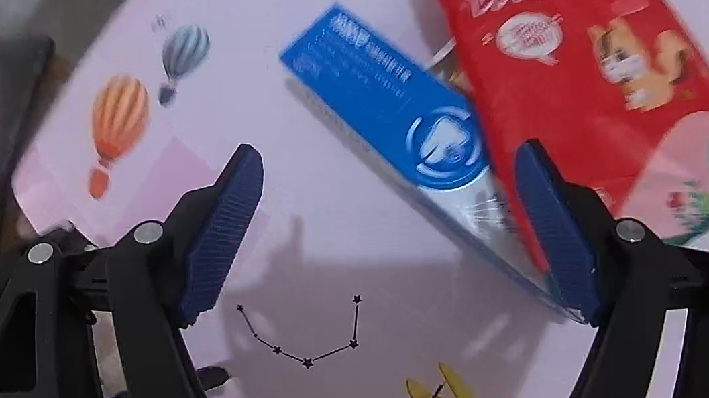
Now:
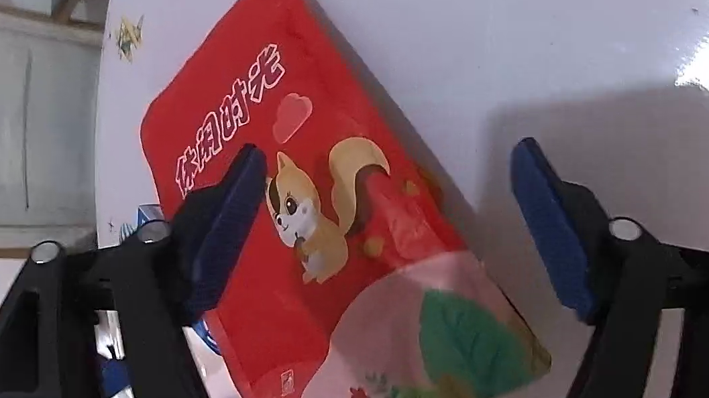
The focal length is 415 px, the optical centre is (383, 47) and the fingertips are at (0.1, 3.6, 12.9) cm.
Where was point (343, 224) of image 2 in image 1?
[669, 76]
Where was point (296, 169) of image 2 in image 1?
[629, 34]
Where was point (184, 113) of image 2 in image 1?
out of view
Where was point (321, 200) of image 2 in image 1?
[651, 58]
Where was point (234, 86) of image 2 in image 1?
out of view
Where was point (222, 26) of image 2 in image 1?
out of view
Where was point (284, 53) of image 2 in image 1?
out of view
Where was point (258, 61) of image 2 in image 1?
out of view
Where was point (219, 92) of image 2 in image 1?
out of view
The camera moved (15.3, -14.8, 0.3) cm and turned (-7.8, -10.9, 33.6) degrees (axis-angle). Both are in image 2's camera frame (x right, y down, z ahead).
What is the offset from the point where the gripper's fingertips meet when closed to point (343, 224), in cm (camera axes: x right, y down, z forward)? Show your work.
In image 1: (669, 76)
Lens distortion: too large to triangulate
Depth ≈ 12.7 cm
Right of the camera ≈ -1.3 cm
Down from the camera ≈ 5.8 cm
From the fingertips = (right, down, depth) - fingertips = (-1.3, 5.8, 12.7) - (0.1, 3.6, 12.9) = (-1.4, 2.2, -0.2) cm
Would closing now pinch that exact spot? no
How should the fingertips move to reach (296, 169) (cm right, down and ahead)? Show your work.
In image 1: (629, 34)
Lens distortion: too large to triangulate
Depth ≈ 14.4 cm
Right of the camera ≈ -3.2 cm
Down from the camera ≈ 4.5 cm
From the fingertips = (right, down, depth) - fingertips = (-3.2, 4.5, 14.4) - (0.1, 3.6, 12.9) = (-3.3, 0.9, 1.5) cm
Would closing now pinch that exact spot? maybe
